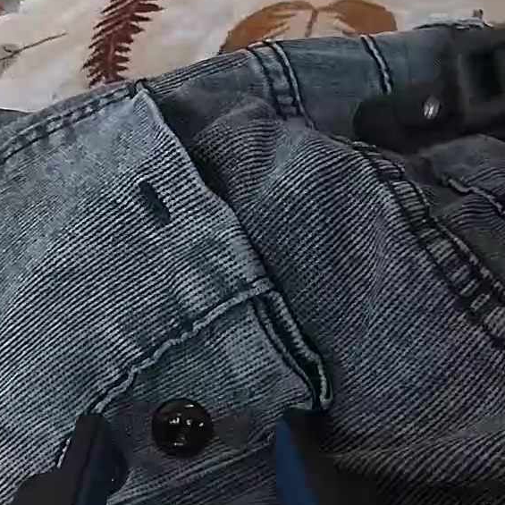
Looking at the picture, what's the actual width of the waistband button? I need it in cm. Reply in plain English.
A gripper closing on the waistband button needs an opening of about 1.3 cm.

Q: distance between the jeans at (281, 299) and the waistband button at (180, 425)? I need it in cm. Reply in plain English.
From the jeans to the waistband button it is 3.3 cm.

Tell me the distance from the viewpoint to the waistband button. I need it in cm. Reply in plain English.
The picture puts the waistband button at a depth of 11.0 cm.

